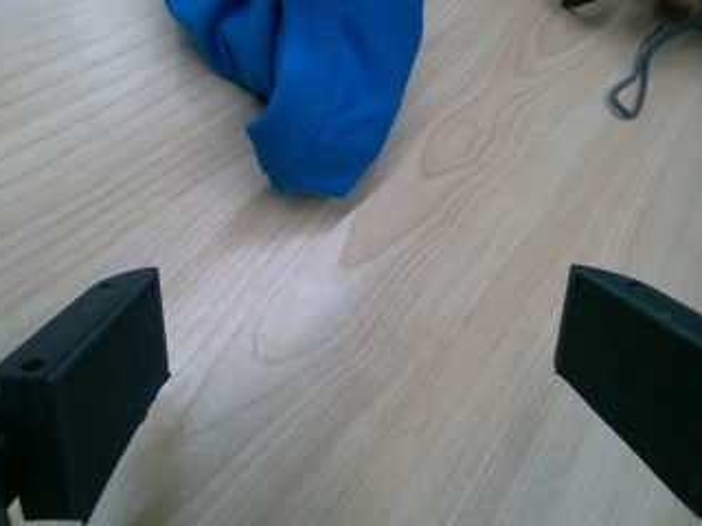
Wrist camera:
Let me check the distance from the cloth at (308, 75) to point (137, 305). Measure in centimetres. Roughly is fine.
Roughly 9 cm.
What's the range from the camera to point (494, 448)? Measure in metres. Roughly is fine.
Roughly 0.14 m.
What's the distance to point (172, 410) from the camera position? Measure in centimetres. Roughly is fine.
Roughly 12 cm.
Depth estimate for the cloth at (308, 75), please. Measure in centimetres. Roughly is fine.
Roughly 14 cm.
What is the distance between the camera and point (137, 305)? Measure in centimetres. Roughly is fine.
Roughly 8 cm.
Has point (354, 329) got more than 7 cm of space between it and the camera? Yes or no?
Yes.
